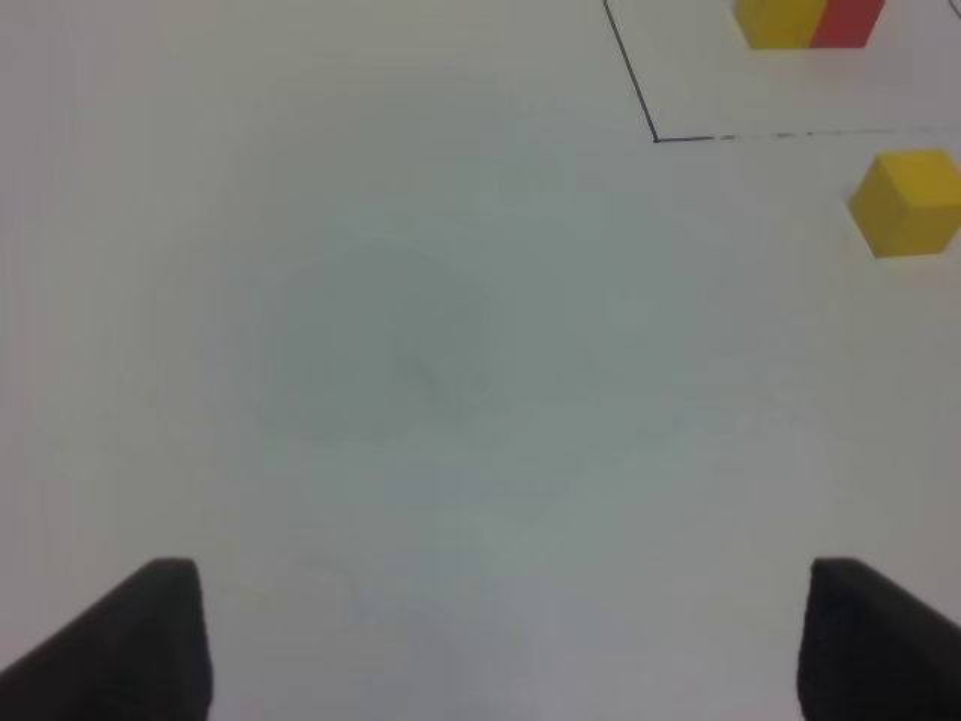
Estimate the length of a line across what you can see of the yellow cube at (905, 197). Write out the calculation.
Physical size ≈ 5.4 cm
Edges: (905, 150), (905, 256)
Size in pixels = 256 - 150 = 106 px
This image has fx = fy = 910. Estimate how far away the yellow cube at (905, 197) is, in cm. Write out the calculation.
Distance = focal length × physical size / size in pixels = 910 × 5.4 / 106 = 46.4 cm
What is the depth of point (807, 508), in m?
0.403
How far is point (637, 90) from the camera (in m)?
0.561
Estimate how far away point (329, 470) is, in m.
0.407
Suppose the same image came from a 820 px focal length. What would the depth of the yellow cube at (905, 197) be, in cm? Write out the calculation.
Distance = focal length × physical size / size in pixels = 820 × 5.4 / 106 = 41.8 cm
